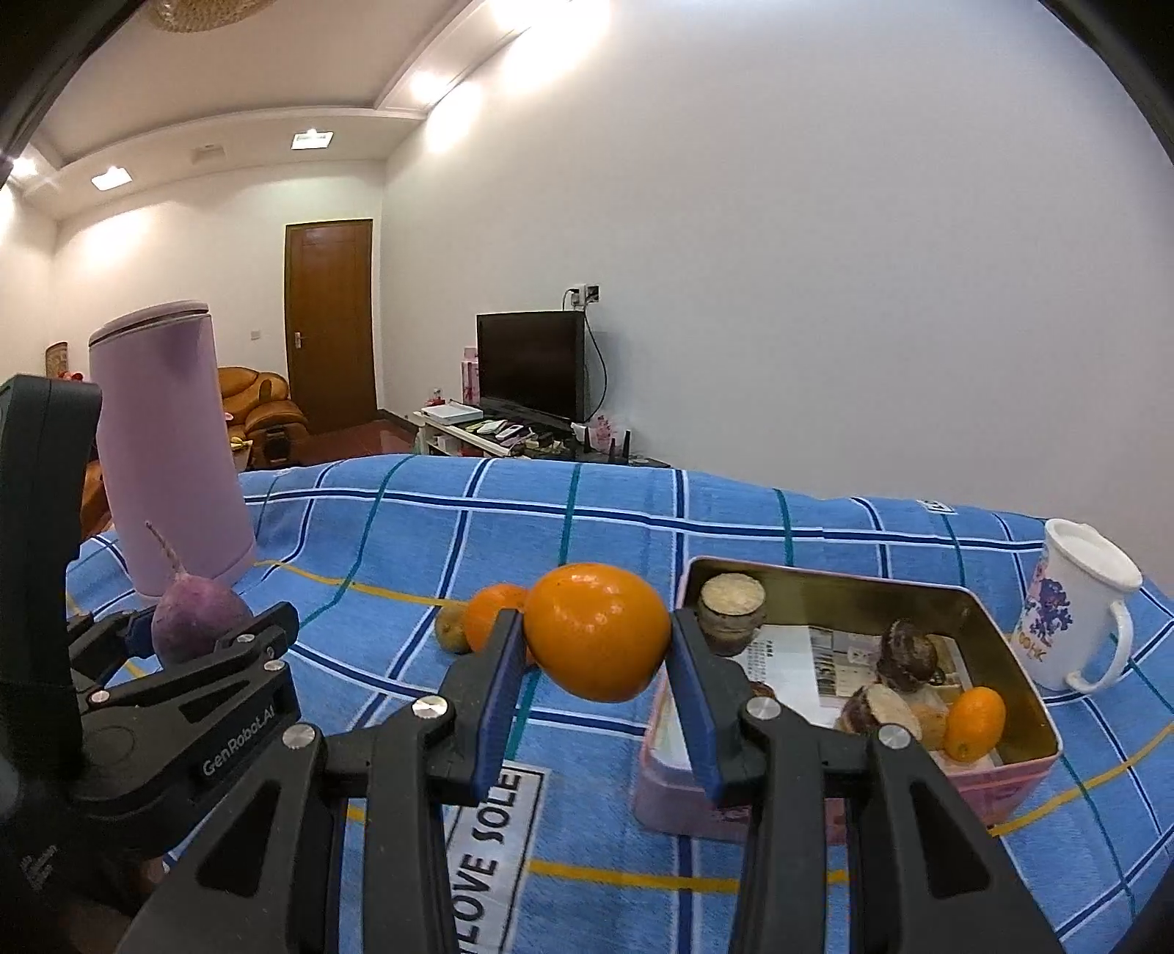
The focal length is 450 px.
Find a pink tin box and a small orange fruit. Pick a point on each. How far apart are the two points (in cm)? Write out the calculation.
Pink tin box: at (670, 803), depth ≈ 13.7 cm
Small orange fruit: at (596, 624), depth ≈ 10.4 cm
Offset across the image ≈ 8.5 cm
Depth offset = 13.7 - 10.4 = 3.3 cm
Straight-line distance = √(offset across the image² + depth offset²) = √(8.5² + 3.3²) = 9.1 cm
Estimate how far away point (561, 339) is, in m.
1.72
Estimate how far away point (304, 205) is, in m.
2.91
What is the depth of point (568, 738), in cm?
19.3
